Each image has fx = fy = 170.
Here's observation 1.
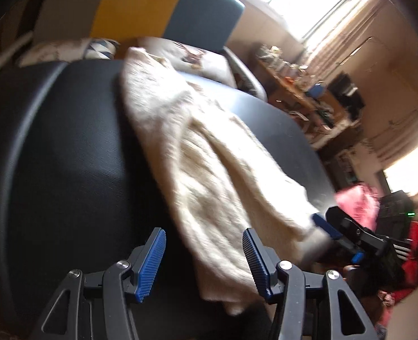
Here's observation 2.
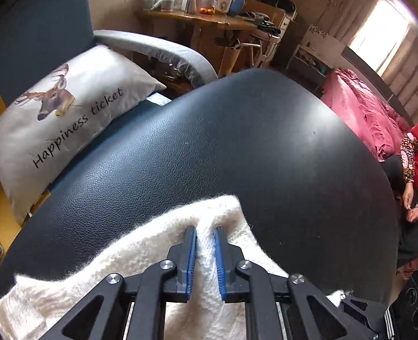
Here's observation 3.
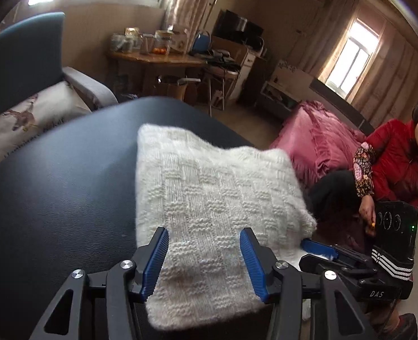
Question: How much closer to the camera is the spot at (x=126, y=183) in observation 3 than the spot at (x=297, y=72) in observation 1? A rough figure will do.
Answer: 85 cm

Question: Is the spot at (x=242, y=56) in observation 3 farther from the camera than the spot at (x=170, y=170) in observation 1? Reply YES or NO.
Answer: YES

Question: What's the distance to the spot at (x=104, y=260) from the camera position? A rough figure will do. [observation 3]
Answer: ~18 cm

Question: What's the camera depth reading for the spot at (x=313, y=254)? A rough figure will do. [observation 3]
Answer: ~18 cm

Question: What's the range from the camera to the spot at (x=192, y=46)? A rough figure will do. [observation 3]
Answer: ~123 cm

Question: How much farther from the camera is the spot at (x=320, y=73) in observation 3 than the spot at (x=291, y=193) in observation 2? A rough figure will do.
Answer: 170 cm

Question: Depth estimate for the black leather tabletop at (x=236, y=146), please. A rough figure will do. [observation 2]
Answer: ~20 cm

